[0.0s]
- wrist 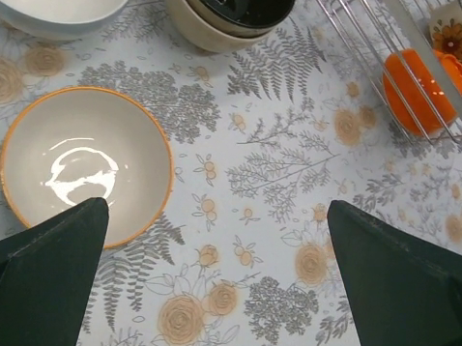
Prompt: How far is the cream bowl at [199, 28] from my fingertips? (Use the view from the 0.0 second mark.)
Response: 212 mm.

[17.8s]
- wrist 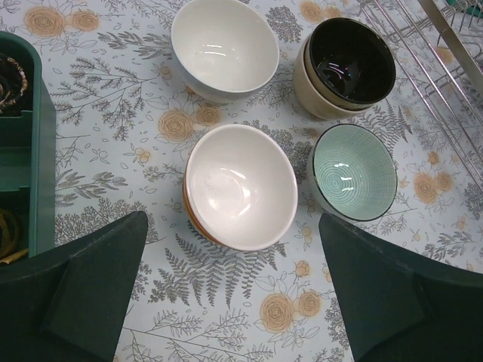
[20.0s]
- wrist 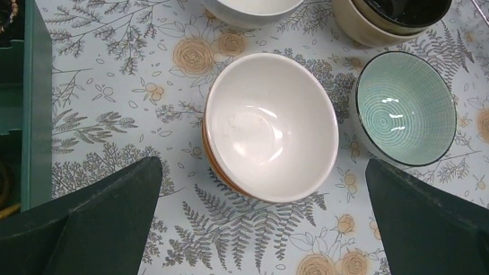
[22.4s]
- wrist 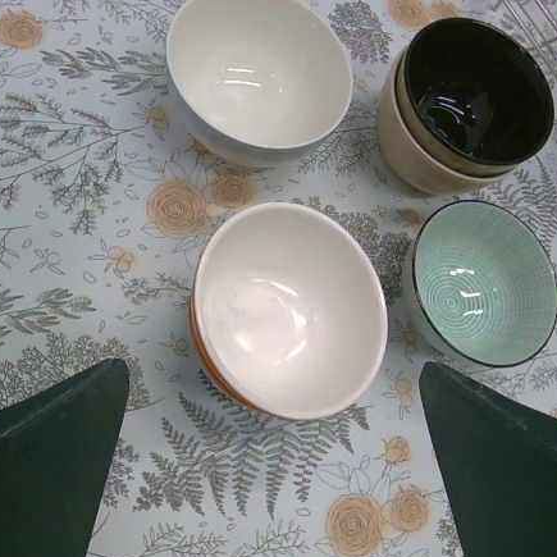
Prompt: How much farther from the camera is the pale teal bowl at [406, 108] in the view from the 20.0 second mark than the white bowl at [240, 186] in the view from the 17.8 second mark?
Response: 49 mm.

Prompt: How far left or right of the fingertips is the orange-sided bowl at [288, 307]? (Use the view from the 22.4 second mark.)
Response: Right 7 mm.

